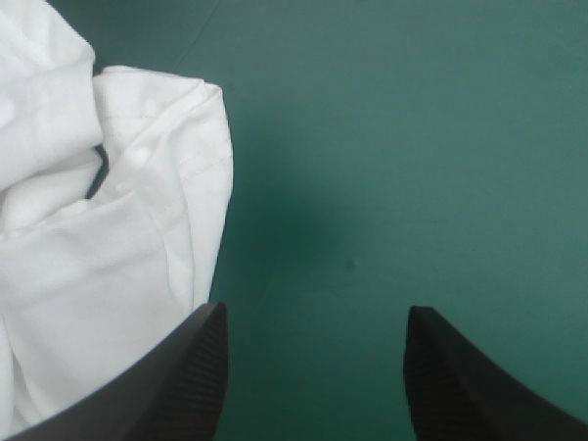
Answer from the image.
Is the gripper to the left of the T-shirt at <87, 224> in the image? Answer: No.
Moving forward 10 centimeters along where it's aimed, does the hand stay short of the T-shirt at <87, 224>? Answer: No.
